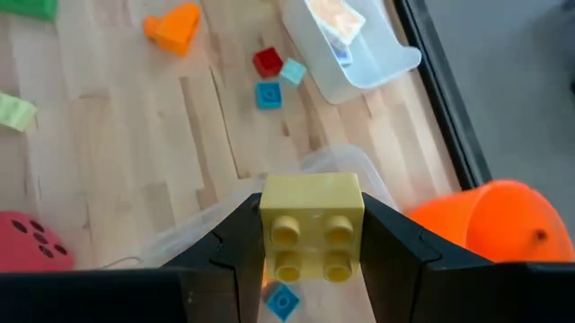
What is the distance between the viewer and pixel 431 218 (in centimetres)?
38.4

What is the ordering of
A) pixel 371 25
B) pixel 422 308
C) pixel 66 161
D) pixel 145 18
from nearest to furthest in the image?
pixel 422 308, pixel 66 161, pixel 145 18, pixel 371 25

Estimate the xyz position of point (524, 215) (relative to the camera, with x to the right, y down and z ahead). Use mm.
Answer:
(306, 72, 371)

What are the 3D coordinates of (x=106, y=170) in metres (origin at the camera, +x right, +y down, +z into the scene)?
(-0.213, 0.012, 0.345)

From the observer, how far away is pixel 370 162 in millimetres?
452

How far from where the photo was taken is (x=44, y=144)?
332 millimetres

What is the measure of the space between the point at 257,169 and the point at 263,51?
0.167 metres

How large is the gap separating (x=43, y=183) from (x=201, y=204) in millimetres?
173

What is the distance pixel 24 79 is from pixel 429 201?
555 mm

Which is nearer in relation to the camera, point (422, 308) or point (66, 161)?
point (422, 308)

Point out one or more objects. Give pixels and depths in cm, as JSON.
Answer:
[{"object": "yellow brick", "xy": [313, 223], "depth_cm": 8.8}]

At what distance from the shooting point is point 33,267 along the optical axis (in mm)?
248

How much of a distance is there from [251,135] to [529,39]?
2.537 meters

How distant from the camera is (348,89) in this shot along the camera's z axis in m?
0.389

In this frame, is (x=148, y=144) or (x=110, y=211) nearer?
(x=110, y=211)

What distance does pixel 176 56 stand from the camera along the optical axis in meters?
0.399

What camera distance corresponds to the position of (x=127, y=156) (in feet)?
1.162

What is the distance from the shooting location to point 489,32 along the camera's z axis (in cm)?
195.1
